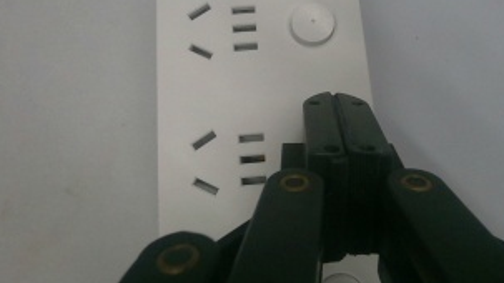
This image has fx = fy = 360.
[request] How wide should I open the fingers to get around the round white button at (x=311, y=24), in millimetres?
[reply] About 15 millimetres across.
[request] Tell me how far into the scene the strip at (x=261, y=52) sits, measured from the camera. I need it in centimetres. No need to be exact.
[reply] Around 12 centimetres.
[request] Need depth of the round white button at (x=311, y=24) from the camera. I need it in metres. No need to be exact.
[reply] 0.12 metres.
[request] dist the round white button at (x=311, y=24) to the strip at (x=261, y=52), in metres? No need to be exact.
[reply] About 0.02 metres.
